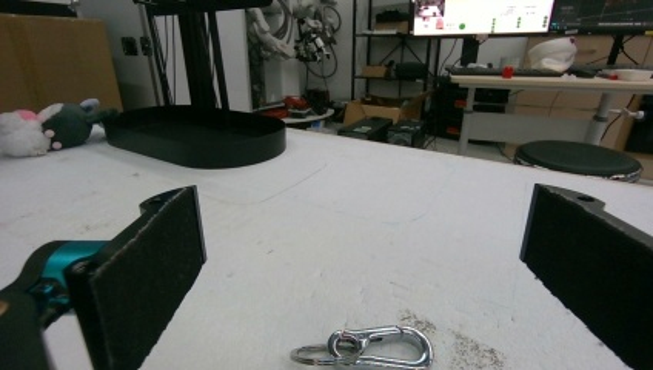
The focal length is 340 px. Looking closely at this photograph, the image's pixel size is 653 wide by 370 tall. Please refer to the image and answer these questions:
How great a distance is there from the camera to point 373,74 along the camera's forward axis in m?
3.04

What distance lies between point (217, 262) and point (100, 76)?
2095mm

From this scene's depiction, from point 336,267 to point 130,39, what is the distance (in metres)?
2.49

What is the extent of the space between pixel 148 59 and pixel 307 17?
6.160ft

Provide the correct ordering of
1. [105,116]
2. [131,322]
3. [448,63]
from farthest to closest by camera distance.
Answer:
[448,63] → [105,116] → [131,322]

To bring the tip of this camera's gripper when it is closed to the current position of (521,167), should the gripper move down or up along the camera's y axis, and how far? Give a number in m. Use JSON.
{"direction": "up", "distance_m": 0.026}

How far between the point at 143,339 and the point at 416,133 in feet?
6.02

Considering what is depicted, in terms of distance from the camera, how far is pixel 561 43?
4.722 ft

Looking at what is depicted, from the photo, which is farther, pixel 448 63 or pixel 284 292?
pixel 448 63

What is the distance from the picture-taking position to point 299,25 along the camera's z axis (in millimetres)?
3469

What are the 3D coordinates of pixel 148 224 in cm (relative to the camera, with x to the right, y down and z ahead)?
(-3.7, 0.8, 6.9)

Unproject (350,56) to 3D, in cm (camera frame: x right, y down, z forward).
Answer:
(25.0, -132.8, 346.6)

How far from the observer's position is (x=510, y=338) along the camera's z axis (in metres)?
0.16

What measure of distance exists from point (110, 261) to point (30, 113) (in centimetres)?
51.2

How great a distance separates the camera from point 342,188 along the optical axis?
1.077 feet

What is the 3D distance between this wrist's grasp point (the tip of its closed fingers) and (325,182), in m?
0.23

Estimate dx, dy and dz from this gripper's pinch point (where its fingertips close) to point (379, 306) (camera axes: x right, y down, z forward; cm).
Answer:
(2.1, 6.0, 7.2)

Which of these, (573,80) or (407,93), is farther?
(407,93)

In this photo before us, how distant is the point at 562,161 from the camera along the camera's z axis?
3.159ft

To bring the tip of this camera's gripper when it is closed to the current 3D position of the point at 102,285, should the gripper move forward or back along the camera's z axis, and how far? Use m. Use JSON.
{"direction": "back", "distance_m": 0.058}

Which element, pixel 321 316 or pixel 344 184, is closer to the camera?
pixel 321 316

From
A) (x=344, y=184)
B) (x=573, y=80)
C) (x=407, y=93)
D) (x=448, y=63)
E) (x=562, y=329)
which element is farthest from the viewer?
(x=407, y=93)

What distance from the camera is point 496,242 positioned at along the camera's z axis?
239 millimetres

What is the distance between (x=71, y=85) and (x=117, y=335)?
2148 millimetres

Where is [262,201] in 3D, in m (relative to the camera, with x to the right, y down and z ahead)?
(-0.057, 0.015, 0.303)

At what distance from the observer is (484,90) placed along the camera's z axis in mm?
2389

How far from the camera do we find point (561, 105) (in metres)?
2.11
